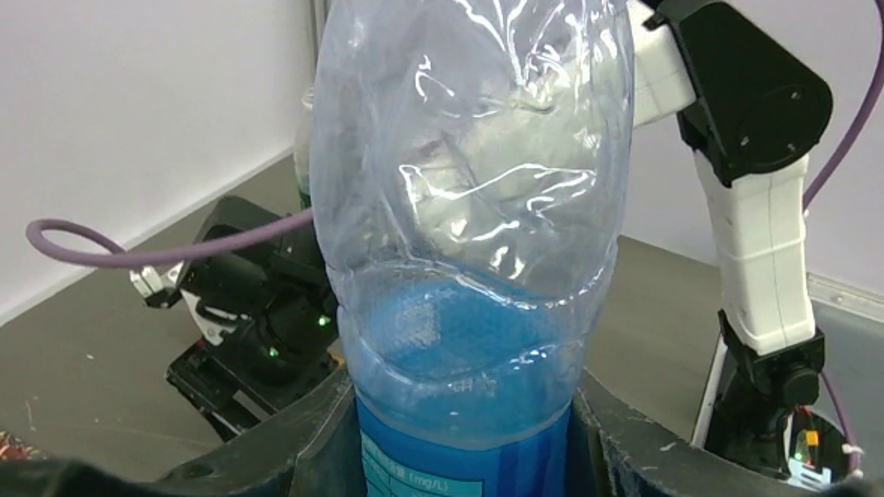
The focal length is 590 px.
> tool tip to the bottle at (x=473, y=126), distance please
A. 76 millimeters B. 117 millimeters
A. 76 millimeters
